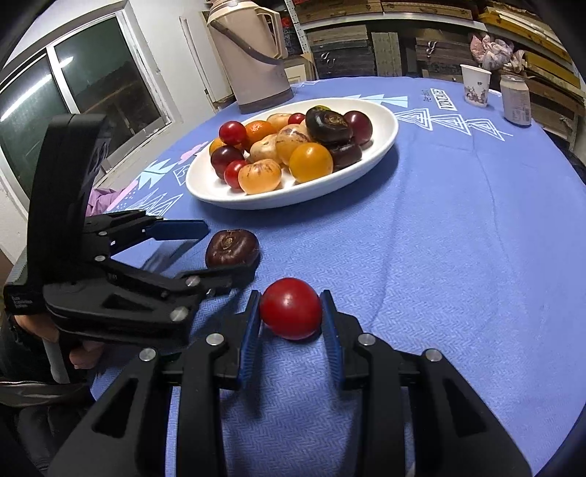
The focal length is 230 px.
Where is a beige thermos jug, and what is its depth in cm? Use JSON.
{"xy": [253, 50], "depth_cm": 37.7}
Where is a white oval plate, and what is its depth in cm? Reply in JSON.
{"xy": [384, 146], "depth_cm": 16.1}
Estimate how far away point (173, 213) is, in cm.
26.4
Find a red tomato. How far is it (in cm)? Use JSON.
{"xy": [292, 313], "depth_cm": 10.2}
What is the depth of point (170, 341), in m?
0.088
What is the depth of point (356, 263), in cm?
14.3
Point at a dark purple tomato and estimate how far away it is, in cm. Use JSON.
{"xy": [232, 247], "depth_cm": 15.5}
